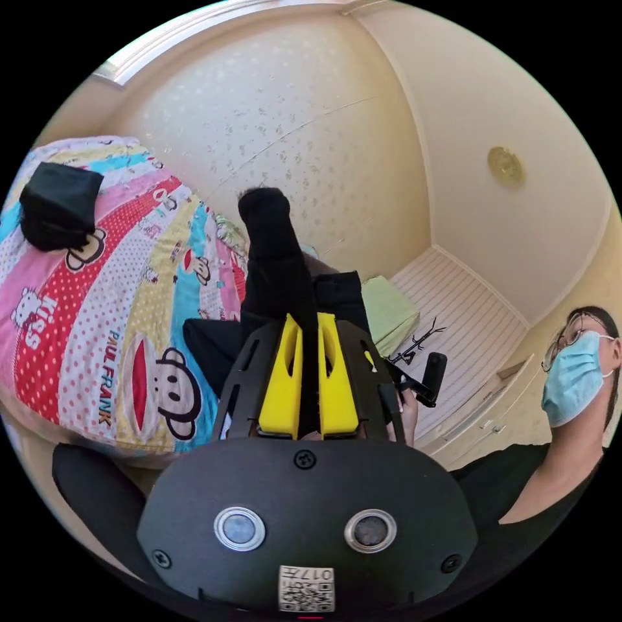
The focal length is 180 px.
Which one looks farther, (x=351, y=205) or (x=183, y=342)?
(x=351, y=205)

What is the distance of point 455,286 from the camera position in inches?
96.58

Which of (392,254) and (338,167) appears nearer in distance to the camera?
(338,167)

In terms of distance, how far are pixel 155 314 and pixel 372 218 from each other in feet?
7.607

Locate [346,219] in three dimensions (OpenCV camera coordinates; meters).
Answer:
(0.363, -1.129, 1.905)

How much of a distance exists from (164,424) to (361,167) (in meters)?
2.288

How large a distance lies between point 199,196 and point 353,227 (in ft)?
5.489

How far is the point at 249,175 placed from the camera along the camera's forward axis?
122.5 centimetres

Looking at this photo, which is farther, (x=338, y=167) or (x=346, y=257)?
(x=346, y=257)

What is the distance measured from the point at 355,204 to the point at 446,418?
293.4 centimetres

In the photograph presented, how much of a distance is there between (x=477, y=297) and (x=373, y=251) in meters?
1.877

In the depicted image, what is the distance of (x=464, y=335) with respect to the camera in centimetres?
212.6

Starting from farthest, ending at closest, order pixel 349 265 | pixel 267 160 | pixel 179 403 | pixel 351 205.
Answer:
pixel 349 265
pixel 351 205
pixel 267 160
pixel 179 403

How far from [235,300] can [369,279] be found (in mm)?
2359

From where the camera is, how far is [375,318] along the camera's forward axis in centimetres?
250.3

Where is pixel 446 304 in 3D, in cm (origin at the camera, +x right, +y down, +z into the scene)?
(205.8, -22.8, 241.7)

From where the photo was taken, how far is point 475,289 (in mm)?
2269

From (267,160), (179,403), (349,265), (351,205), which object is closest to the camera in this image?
(179,403)

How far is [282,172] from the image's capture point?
51.19 inches

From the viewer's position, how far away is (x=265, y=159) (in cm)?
116.3

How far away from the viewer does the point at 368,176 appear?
1.558 m

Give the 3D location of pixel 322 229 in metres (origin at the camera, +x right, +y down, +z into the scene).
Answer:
(0.094, -0.996, 1.898)

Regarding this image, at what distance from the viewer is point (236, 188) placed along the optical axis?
1265mm
